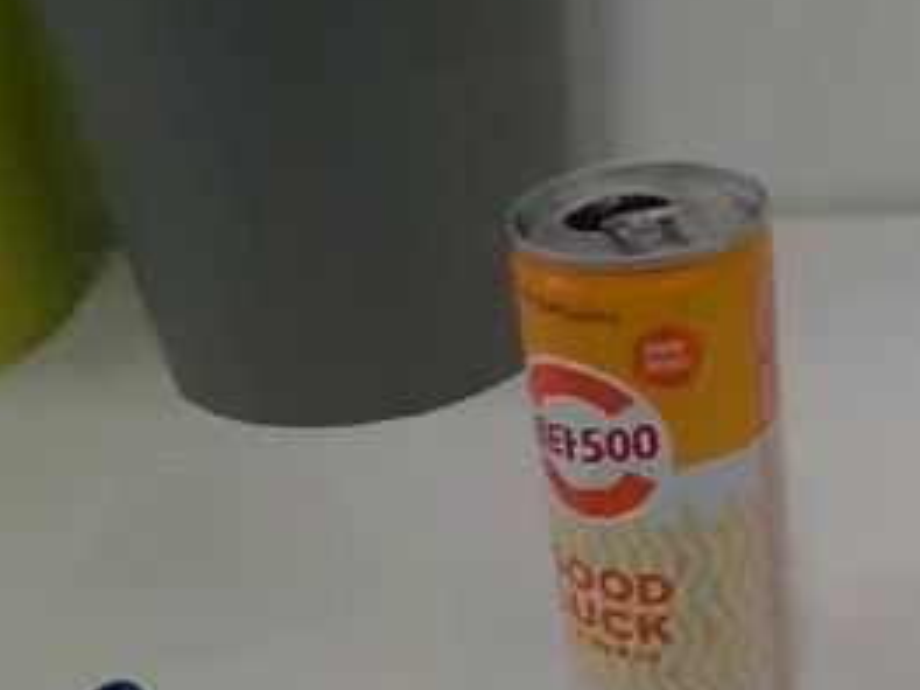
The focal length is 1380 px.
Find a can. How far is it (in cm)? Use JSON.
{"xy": [645, 327], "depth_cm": 25.3}
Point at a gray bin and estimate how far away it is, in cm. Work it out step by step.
Pixel: (309, 40)
Opposite edges: (70, 86), (564, 42)
Apparent size = sqrt((564 - 70)^2 + (86 - 42)^2) = 496 px
Actual size: about 16.1 cm
Depth = focal length * actual size / apparent size = 1380 * 16.1 / 496 = 44.8 cm
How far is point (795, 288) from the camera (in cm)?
54.4
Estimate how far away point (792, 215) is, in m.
0.61
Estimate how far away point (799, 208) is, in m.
0.61
